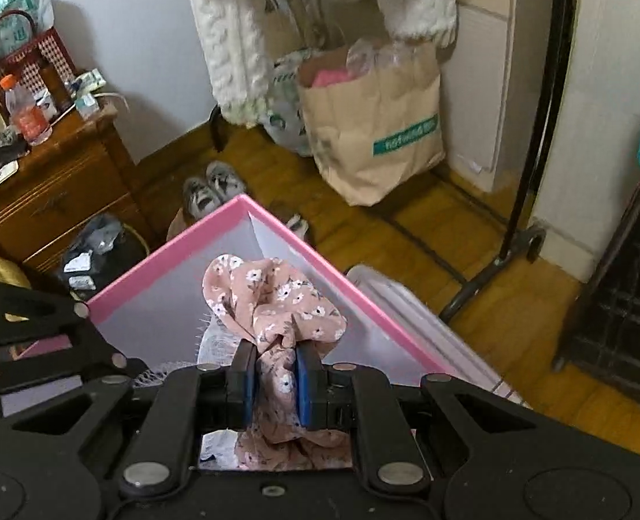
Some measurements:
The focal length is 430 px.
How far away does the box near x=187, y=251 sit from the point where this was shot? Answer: Its depth is about 8.2in.
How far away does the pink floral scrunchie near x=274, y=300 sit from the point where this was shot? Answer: Its depth is about 5.6in.
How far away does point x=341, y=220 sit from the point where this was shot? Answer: Its depth is about 47.1in.
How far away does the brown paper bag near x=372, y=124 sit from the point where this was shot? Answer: Its depth is about 34.4in.
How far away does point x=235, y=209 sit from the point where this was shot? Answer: Its depth is about 8.4in.
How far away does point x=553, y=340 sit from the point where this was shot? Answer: Its depth is about 35.5in.
